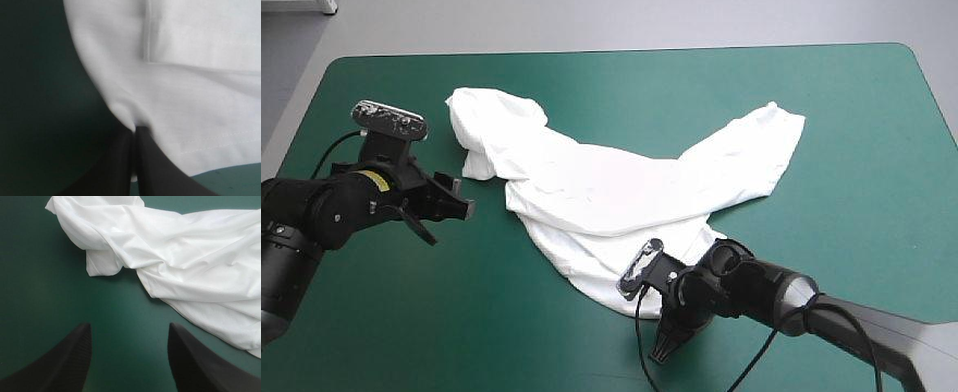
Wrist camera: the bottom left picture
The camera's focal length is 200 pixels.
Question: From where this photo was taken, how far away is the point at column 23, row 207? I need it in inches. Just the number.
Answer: 17.6

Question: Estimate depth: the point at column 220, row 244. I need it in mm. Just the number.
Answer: 352

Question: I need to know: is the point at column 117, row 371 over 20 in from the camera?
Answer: No.

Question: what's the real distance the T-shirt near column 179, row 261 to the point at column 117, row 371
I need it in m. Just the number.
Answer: 0.201

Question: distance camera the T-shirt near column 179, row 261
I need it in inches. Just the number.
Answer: 13.4

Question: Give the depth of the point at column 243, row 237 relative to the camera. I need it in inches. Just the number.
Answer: 13.4

